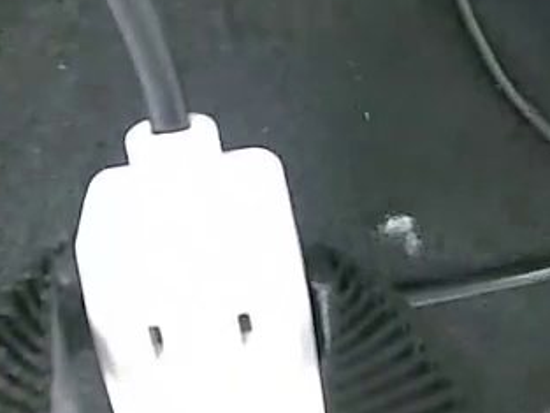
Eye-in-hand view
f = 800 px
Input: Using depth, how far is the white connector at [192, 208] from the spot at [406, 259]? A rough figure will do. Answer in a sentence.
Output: Measured point to point, the white connector at [192, 208] and the spot at [406, 259] are 9 centimeters apart.
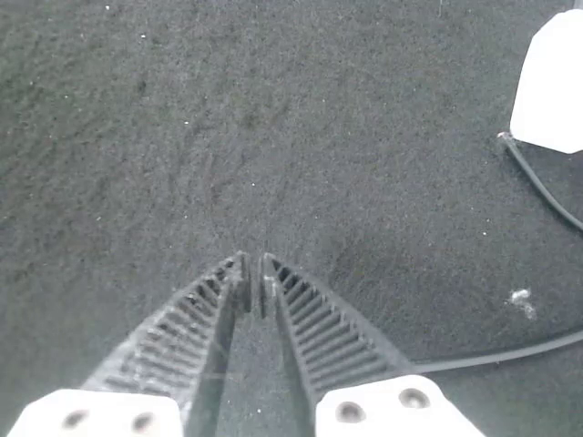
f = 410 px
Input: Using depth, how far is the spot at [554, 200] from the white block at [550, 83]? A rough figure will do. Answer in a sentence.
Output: Measured point to point, the spot at [554, 200] and the white block at [550, 83] are 5 centimeters apart.
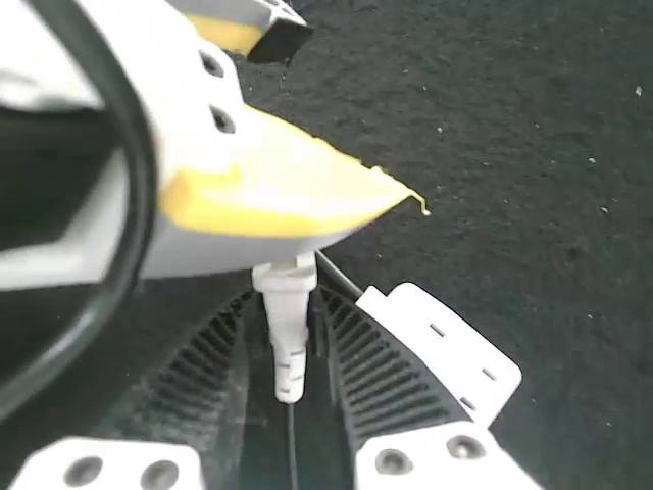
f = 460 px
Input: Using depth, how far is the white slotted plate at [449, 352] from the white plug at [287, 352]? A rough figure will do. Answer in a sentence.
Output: Measured point to point, the white slotted plate at [449, 352] and the white plug at [287, 352] are 6 centimeters apart.
